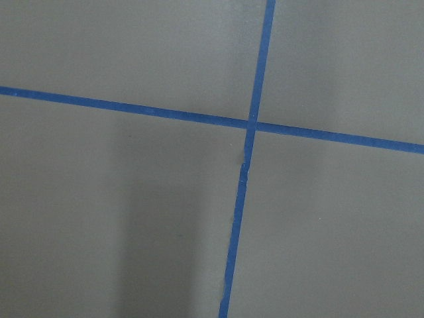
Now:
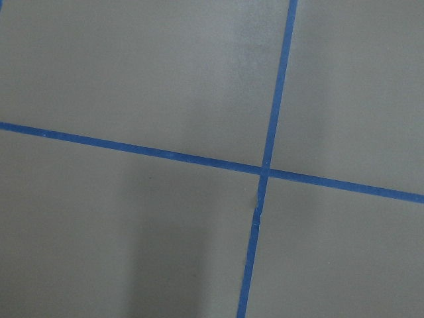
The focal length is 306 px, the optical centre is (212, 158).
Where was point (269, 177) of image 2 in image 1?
[256, 131]
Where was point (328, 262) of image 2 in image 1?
[320, 218]
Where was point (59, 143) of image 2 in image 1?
[32, 102]
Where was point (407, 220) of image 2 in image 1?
[403, 172]
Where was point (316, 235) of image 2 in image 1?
[307, 190]
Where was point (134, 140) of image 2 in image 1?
[111, 96]
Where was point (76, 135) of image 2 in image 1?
[49, 93]
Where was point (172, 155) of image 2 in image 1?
[152, 111]
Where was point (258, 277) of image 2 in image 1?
[246, 235]
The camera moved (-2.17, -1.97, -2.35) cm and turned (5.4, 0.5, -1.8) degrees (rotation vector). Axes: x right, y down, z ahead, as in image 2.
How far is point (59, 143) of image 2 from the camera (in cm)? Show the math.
Match in image 1: (32, 102)
Lens distortion: small
With the camera's turn undone = (32, 102) rotated by (-5.4, -0.5, 1.8) degrees = (32, 126)
Shift in x = 32 - 59 = -27 px
Pixels from centre = 32 - 212 = -180 px
Depth = (focal length * move right - pixels from centre * move ahead) / shift = (306 * (-2.17) - (-180) * (-2.35)) / (-27) = (-664.02 - 423) / (-27) = -1087.02 / (-27) = 40.3 cm
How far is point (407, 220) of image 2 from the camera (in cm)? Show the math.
Match in image 1: (403, 172)
Lens distortion: small
With the camera's turn undone = (403, 172) rotated by (-5.4, -0.5, 1.8) degrees = (400, 207)
Shift in y = 207 - 220 = -13 px
Pixels from centre = 207 - 158 = 49 px
Depth = (focal length * move down - pixels from centre * move ahead) / shift = (306 * (-1.97) - 49 * (-2.35)) / (-13) = (-602.82 - (-115.15)) / (-13) = -487.67 / (-13) = 37.5 cm
